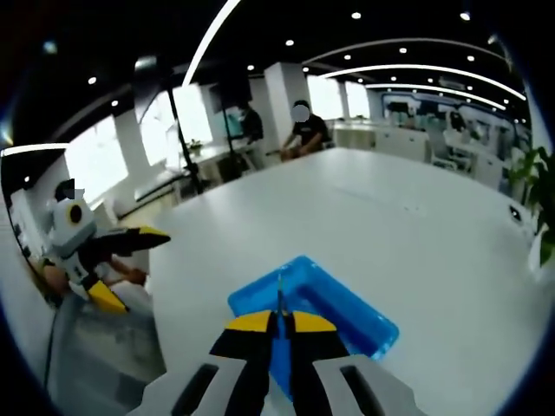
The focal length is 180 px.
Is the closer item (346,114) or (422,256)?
(422,256)

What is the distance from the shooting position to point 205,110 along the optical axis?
3305 millimetres

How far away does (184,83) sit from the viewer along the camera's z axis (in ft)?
8.435

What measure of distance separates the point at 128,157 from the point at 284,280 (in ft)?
14.412

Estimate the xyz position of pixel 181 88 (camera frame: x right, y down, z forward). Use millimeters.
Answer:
(-2137, -2899, 2776)

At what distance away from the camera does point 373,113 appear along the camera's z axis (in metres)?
4.940

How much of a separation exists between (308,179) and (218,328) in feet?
1.867

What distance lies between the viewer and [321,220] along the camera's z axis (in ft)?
1.359

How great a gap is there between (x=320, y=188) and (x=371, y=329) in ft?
1.554

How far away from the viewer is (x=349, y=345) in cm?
17.0

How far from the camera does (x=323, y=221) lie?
0.410 metres

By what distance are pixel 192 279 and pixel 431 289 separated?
0.419m

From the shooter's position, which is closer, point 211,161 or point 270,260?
point 270,260

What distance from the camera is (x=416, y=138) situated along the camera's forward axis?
1642mm

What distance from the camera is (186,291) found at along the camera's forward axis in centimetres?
28.8

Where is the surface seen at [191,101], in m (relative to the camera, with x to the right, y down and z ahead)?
(-1.941, -2.630, 3.037)

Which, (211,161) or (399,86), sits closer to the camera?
(211,161)

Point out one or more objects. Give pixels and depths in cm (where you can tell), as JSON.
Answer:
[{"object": "container", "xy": [347, 316], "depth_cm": 19.5}, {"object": "tweezers", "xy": [279, 299]}]
